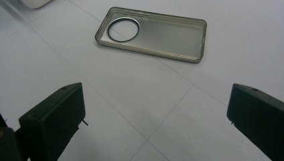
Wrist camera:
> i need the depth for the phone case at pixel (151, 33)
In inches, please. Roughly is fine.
9
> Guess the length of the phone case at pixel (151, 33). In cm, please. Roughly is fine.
17
